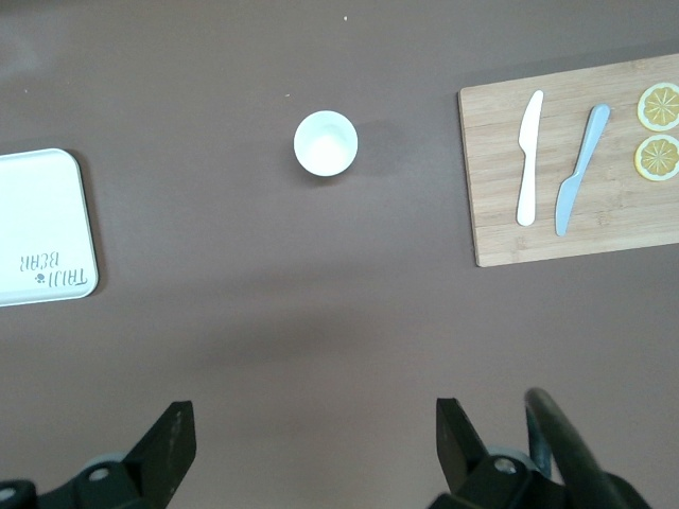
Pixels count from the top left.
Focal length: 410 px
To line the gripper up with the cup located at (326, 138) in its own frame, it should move 6 mm left and 168 mm up.
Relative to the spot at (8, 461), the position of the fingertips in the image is higher.
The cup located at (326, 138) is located 421 mm from the end effector's fingertips.
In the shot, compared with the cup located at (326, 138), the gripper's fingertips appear lower.
